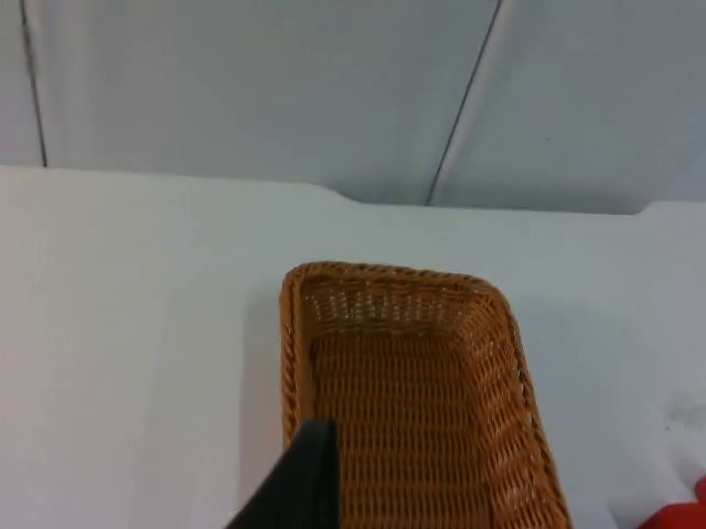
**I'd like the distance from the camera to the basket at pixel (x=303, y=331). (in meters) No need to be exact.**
0.52 m.

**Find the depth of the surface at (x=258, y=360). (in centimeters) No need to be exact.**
55 cm.

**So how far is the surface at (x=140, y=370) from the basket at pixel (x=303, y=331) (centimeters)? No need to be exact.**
13 cm.

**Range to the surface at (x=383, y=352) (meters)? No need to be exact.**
0.56 m.

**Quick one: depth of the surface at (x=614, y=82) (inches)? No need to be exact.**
27 in.

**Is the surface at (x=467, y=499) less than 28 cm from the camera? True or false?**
False.

